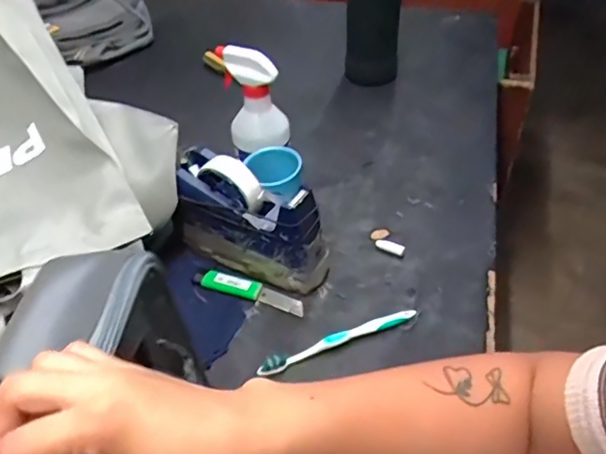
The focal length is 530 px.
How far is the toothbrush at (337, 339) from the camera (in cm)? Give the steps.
Edge pixels: (256, 372), (417, 312)
Physical size parallel to the image plane ≈ 18.0 cm
Size in pixels = sqrt((417 - 256)^2 + (372 - 312)^2) = 172 px
Depth = focal length * physical size / size in pixels = 530 * 18.0 / 172 = 55.5 cm
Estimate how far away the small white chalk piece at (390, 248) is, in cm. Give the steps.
Edge pixels: (375, 241), (404, 252)
Physical size parallel to the image plane ≈ 3.8 cm
Size in pixels = sqrt((404 - 375)^2 + (252 - 241)^2) = 31 px
Depth = focal length * physical size / size in pixels = 530 * 3.8 / 31 = 65.0 cm
